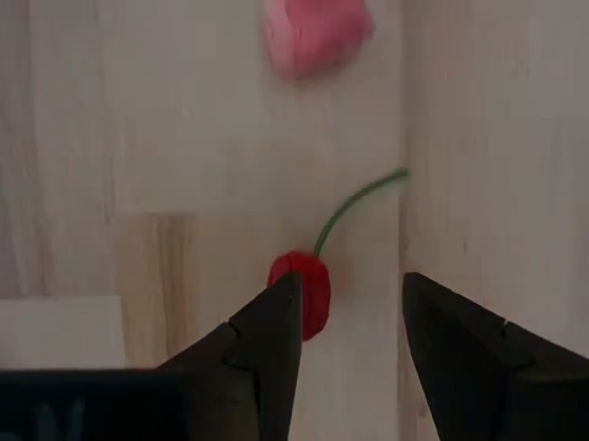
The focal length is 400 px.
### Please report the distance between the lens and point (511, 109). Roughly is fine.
That's 13 cm.

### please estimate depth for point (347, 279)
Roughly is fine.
The camera is 13 cm from point (347, 279).

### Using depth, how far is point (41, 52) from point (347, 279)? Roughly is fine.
About 12 cm.

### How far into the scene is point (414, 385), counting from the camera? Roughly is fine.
It's about 14 cm away.

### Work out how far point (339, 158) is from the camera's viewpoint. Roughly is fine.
Roughly 13 cm from the viewpoint.

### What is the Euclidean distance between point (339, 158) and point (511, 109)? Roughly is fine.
Close to 6 cm.

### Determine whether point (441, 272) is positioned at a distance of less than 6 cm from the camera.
No.

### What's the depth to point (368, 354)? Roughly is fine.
About 14 cm.

